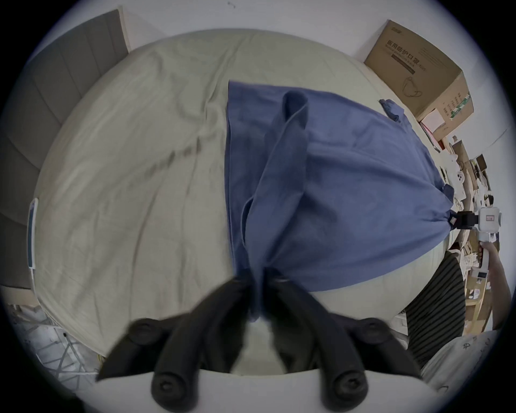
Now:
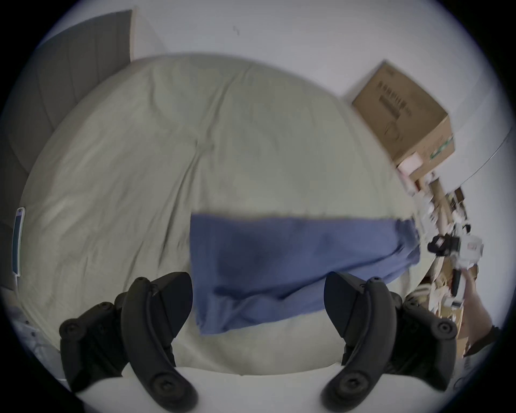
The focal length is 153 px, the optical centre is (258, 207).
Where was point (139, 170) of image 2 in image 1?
[158, 116]
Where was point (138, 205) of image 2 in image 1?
[158, 144]
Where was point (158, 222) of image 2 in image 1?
[182, 155]
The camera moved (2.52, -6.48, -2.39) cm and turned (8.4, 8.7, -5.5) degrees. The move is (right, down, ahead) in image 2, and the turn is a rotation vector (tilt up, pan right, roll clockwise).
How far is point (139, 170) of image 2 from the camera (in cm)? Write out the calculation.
In image 1: (158, 116)
Lens distortion: too large to triangulate
Depth ≈ 18.4 cm
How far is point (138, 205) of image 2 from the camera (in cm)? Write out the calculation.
In image 1: (158, 144)
Lens distortion: too large to triangulate
Depth ≈ 16.7 cm
